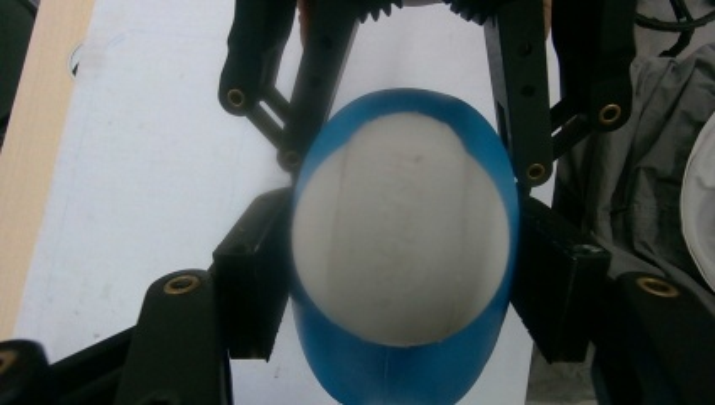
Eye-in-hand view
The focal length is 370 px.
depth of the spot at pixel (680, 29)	31 inches.
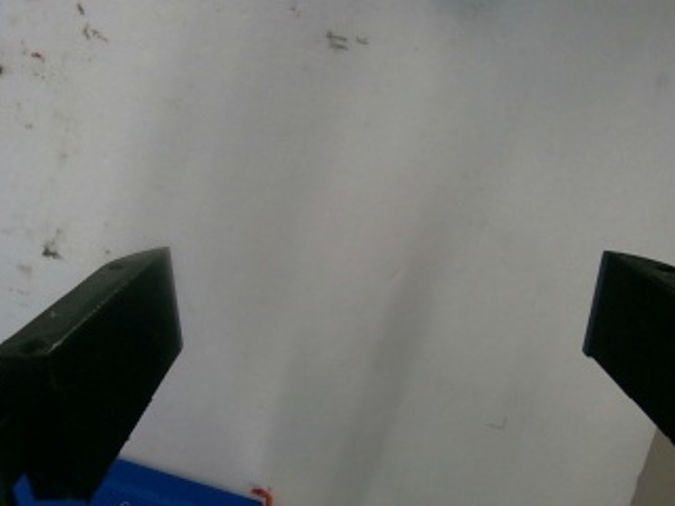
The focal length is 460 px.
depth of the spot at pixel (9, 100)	7 inches.
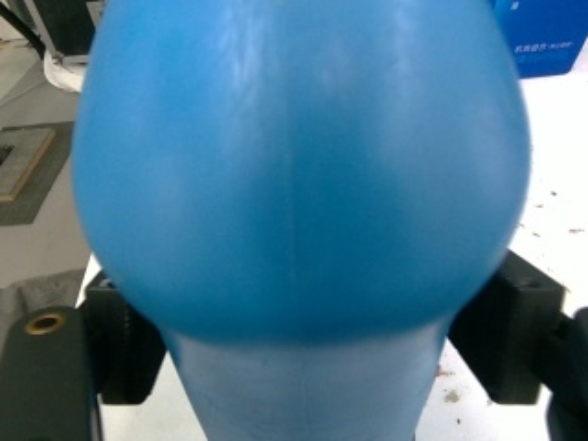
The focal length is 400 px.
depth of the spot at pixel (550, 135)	12 inches.
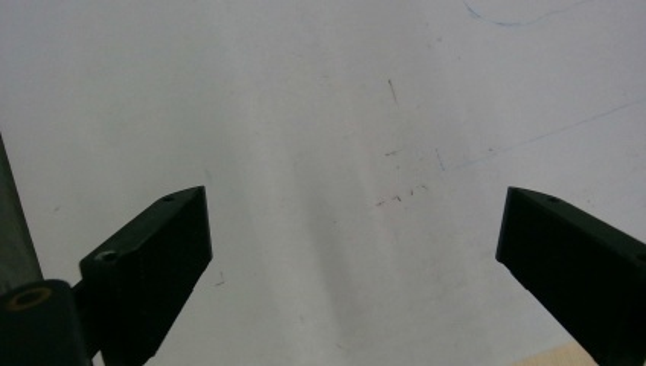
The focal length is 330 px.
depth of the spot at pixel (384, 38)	8 inches.
